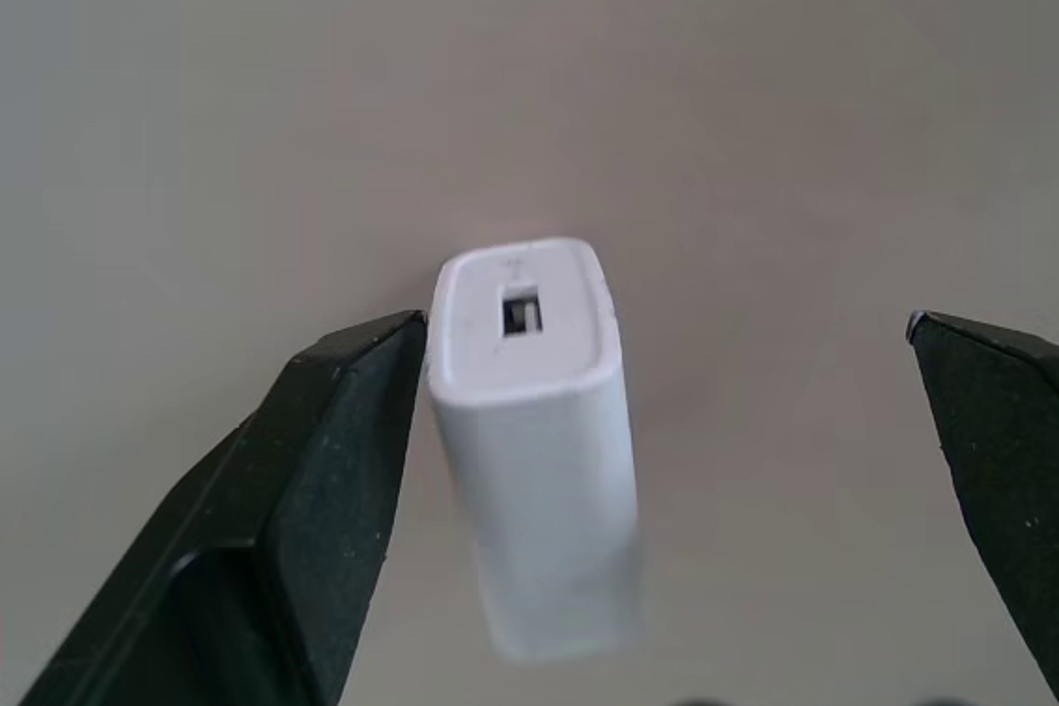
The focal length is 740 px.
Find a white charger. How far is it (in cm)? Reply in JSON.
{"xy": [533, 426], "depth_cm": 8.8}
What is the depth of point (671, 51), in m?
0.11
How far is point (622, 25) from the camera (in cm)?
10.7
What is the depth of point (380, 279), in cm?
12.0
